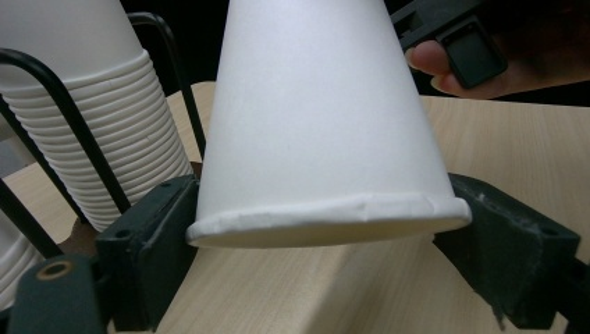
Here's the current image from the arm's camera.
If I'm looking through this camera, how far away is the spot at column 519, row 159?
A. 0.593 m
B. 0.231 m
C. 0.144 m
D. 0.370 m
B
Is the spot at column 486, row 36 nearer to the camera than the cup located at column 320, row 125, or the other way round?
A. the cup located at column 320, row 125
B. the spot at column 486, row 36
A
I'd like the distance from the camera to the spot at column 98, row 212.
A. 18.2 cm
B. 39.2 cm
A
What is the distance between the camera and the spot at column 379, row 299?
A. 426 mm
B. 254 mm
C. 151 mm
C
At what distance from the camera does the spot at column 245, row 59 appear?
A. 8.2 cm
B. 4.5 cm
A
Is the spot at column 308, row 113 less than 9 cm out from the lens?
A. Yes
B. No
A
